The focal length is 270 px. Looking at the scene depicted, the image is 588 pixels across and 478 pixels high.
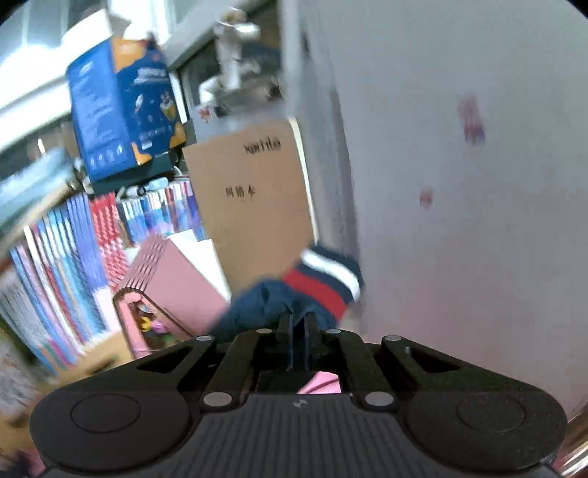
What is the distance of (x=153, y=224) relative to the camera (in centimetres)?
34.0

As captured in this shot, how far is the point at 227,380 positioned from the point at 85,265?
1.271 ft

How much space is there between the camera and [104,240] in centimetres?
32.7

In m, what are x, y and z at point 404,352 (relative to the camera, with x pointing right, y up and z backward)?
(0.032, -0.029, -0.077)

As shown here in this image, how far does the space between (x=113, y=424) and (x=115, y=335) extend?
0.426 meters

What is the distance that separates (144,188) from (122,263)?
11.7 centimetres

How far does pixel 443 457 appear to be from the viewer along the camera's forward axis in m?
0.035

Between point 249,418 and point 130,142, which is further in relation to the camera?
point 130,142

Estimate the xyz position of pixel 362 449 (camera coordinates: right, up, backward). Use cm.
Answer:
(1.2, -3.6, -4.1)

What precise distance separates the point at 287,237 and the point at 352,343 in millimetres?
209

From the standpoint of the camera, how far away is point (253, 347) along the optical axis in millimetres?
83

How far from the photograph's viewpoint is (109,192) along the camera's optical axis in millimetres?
314

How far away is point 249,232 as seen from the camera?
311 millimetres

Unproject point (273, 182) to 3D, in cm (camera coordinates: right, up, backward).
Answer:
(-2.5, 7.2, -26.1)

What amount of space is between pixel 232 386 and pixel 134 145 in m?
0.345

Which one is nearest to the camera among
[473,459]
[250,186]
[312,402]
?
[473,459]

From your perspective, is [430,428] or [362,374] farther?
[362,374]

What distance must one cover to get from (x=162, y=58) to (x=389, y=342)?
47.6cm

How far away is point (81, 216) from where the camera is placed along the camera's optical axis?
11.83 inches

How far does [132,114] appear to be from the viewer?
27.6 centimetres

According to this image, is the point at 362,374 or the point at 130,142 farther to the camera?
the point at 130,142

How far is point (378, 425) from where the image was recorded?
4.7 cm

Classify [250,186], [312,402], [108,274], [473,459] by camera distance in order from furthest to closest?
1. [108,274]
2. [250,186]
3. [312,402]
4. [473,459]
